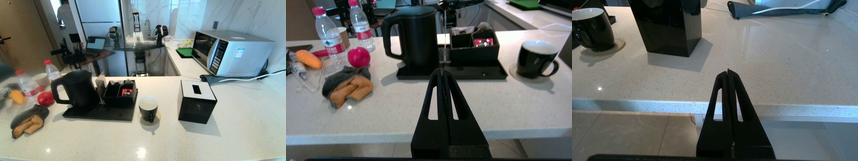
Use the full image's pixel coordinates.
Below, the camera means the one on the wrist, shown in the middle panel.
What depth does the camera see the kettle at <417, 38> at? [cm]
Roughly 45.1 centimeters.
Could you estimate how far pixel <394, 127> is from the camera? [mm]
Roughly 352 millimeters.
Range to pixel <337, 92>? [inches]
Roughly 16.1 inches.
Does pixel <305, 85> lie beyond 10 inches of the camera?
Yes.
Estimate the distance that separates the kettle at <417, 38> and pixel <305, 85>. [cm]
Roughly 41.5 centimeters.
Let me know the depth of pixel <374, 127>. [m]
Roughly 0.354 meters.
